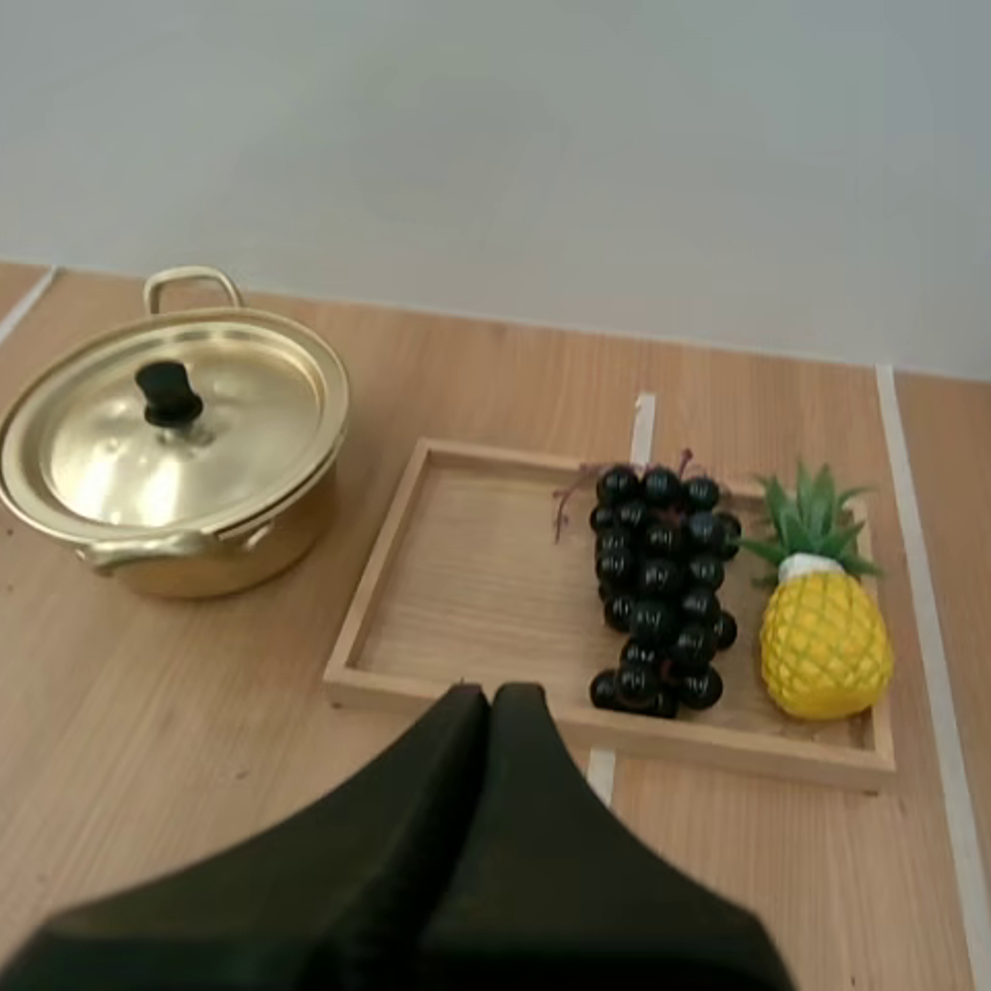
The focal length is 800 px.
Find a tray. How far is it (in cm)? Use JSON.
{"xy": [477, 589], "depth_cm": 42.0}
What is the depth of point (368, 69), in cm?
45.4
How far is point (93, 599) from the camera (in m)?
0.414
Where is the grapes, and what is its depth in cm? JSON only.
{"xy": [659, 589], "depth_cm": 37.0}
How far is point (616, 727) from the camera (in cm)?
35.7
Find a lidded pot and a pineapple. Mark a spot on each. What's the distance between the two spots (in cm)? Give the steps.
Lidded pot: pixel (168, 465), depth ≈ 37.8 cm
Pineapple: pixel (824, 645), depth ≈ 34.4 cm
Difference across the image ≈ 31.2 cm
Depth difference = 37.8 − 34.4 = 3.4 cm
Straight-line distance = √(difference across the image² + depth difference²) = √(31.2² + 3.4²) = 31.4 cm
